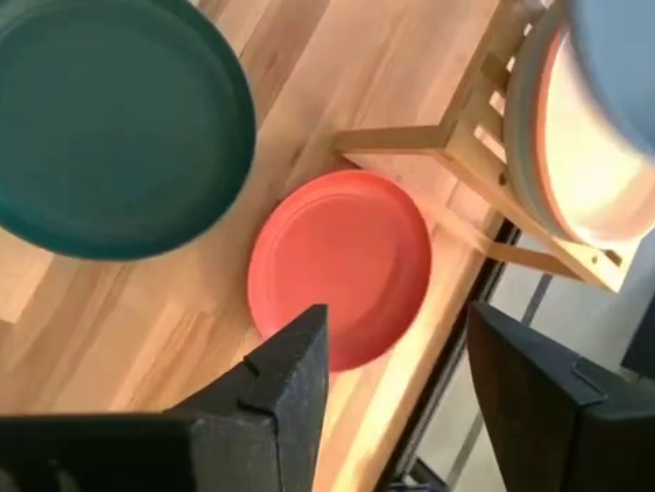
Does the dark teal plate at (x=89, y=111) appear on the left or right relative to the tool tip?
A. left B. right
A. left
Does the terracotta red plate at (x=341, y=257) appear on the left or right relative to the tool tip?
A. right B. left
B. left
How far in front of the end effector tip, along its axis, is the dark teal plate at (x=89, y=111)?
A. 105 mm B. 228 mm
B. 228 mm
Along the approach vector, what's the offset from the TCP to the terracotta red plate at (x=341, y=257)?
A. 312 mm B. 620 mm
A. 312 mm
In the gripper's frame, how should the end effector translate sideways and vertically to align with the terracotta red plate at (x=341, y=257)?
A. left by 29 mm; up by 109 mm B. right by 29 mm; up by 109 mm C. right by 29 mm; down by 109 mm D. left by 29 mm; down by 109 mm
D. left by 29 mm; down by 109 mm
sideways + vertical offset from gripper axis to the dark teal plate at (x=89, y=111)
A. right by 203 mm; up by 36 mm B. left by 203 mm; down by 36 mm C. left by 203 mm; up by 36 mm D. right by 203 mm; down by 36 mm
C. left by 203 mm; up by 36 mm
